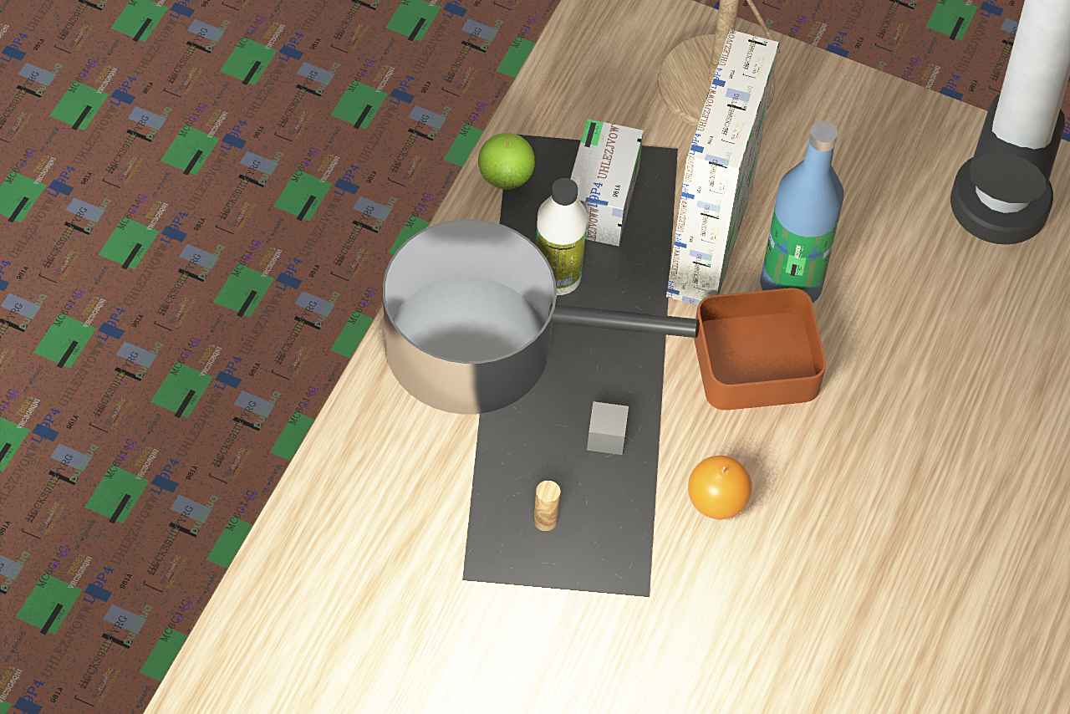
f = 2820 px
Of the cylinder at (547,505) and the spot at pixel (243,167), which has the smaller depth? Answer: The cylinder at (547,505).
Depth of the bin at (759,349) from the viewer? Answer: Approximately 3.35 m.
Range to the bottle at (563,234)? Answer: Approximately 3.27 m.
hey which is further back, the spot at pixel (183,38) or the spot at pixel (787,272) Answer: The spot at pixel (183,38).
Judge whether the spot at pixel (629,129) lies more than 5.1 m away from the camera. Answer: No.
